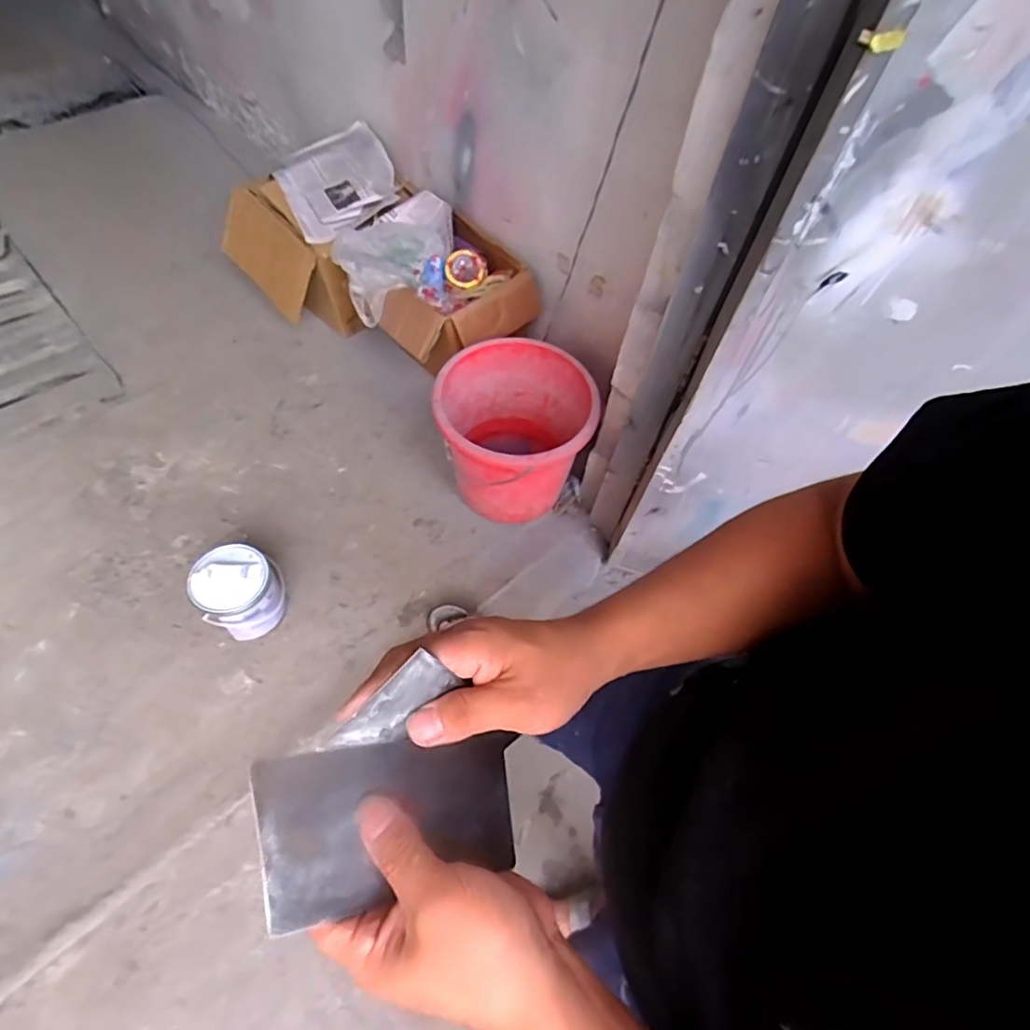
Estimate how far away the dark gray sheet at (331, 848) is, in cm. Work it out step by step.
Opposite edges: (258, 845), (510, 811)
True size ≈ 13.2 cm
Size in pixels = sqrt((510 - 258)^2 + (845 - 811)^2) = 254 px
Focal length ≈ 560 px
Distance from the camera = focal length * true size / size in pixels = 560 * 13.2 / 254 = 29.1 cm
